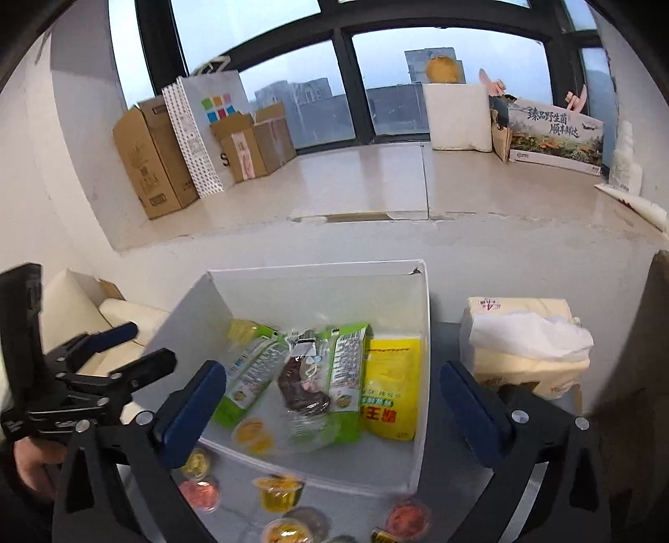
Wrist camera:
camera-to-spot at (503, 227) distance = 27 centimetres
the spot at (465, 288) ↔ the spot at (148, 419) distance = 38 centimetres
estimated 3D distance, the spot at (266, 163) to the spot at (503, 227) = 61 centimetres
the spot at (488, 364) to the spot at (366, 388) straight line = 12 centimetres
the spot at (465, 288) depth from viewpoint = 34 centimetres
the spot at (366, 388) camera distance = 25 centimetres
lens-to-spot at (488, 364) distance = 18 centimetres
